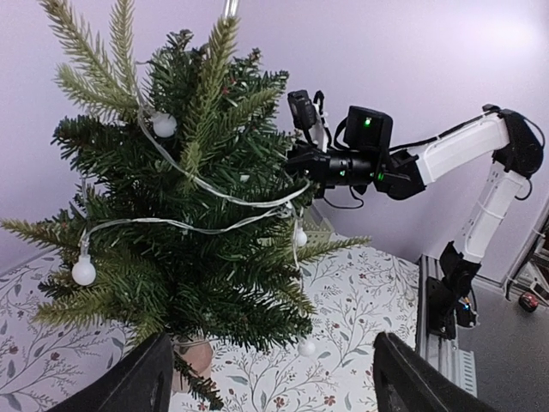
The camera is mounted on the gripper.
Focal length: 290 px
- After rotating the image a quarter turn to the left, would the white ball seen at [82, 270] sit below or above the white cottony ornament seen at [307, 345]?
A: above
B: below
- B
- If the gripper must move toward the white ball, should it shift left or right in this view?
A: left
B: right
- A
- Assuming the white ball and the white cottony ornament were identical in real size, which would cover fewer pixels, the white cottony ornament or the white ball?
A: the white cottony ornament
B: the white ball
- A
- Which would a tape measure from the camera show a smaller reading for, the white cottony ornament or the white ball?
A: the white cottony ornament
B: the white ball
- B
